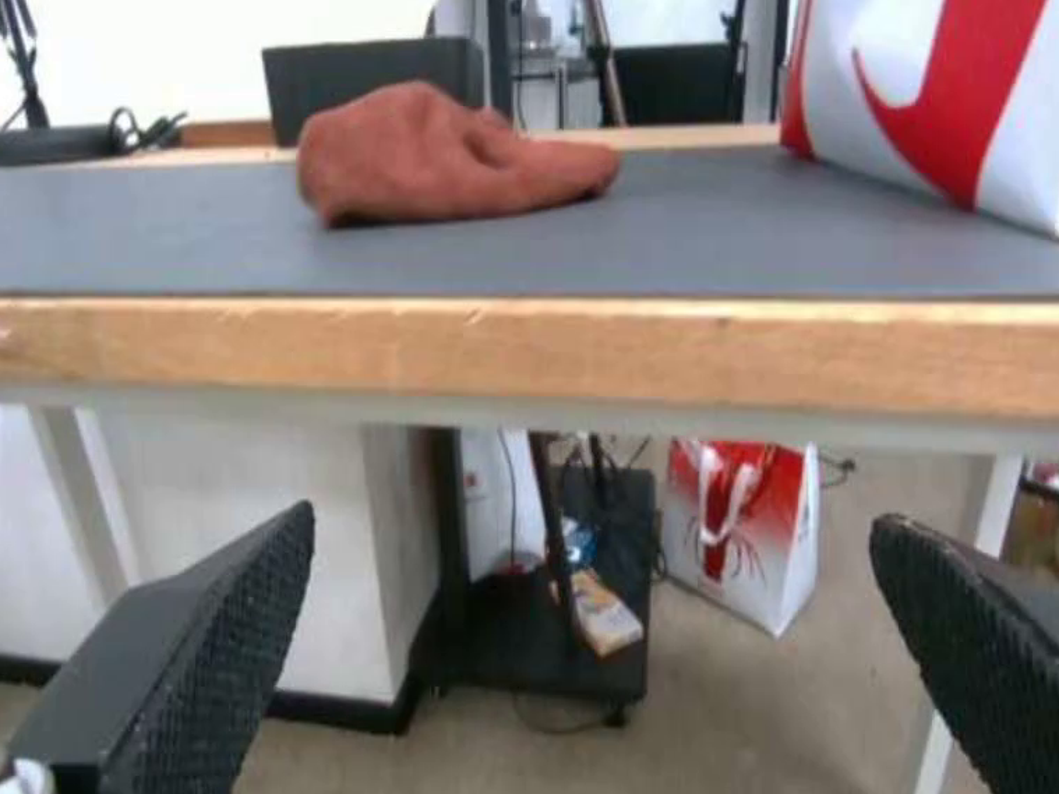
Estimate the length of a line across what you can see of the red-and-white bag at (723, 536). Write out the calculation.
True size: about 30.2 cm
Opposite edges: (663, 534), (816, 541)
Apparent size = sqrt((816 - 663)^2 + (541 - 534)^2) = 153 px
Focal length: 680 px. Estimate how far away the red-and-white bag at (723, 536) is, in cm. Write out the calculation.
Depth = focal length * true size / apparent size = 680 * 30.2 / 153 = 134.2 cm
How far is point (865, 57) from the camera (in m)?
0.344
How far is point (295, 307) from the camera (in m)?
0.223
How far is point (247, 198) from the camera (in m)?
0.409
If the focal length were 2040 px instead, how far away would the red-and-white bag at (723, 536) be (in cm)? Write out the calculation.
Depth = focal length * true size / apparent size = 2040 * 30.2 / 153 = 402.7 cm
